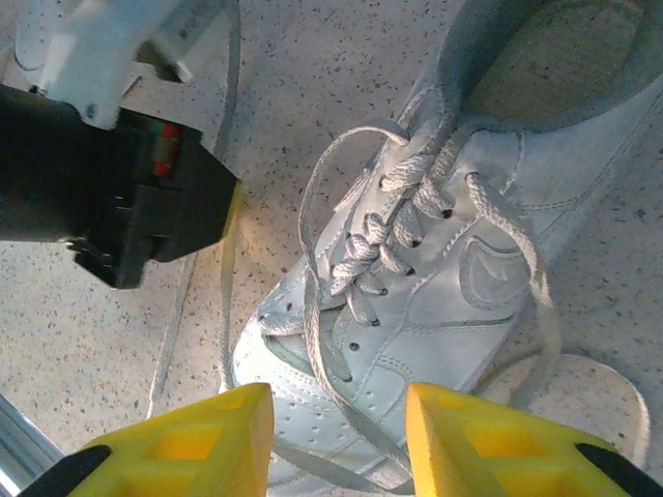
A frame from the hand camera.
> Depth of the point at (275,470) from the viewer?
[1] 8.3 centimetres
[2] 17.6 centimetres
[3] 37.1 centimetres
[2] 17.6 centimetres
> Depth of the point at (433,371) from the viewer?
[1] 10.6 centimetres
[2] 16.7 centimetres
[2] 16.7 centimetres
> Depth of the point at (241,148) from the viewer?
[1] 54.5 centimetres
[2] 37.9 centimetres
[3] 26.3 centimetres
[3] 26.3 centimetres
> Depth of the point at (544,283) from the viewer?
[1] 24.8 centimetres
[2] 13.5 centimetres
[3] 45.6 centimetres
[2] 13.5 centimetres
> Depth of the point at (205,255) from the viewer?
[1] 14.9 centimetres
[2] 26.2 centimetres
[2] 26.2 centimetres
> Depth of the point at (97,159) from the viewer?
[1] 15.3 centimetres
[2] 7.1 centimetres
[1] 15.3 centimetres
